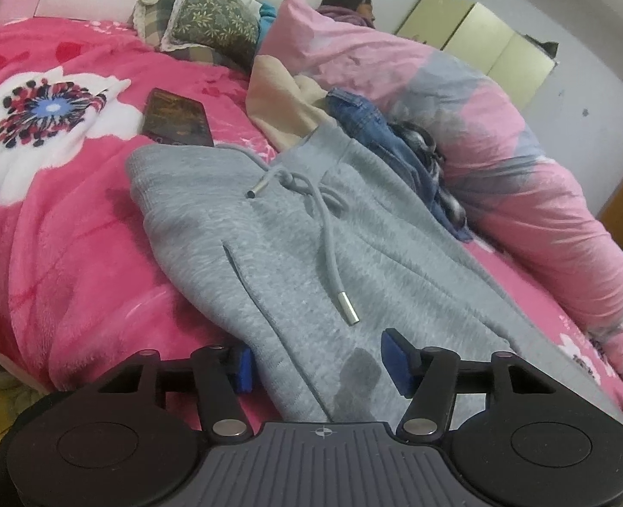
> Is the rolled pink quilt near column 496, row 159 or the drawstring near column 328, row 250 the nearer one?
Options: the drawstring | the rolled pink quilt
the drawstring
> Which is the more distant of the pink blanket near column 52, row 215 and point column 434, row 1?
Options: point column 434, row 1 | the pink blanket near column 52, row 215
point column 434, row 1
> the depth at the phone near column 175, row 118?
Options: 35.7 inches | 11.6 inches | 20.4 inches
11.6 inches
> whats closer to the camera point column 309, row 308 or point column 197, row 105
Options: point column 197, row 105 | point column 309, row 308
point column 309, row 308
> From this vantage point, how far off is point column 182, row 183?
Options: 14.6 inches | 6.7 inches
6.7 inches
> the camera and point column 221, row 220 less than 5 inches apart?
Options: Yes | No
No
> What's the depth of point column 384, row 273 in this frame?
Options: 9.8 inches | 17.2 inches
9.8 inches
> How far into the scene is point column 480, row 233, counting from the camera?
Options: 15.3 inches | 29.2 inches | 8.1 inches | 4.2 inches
29.2 inches
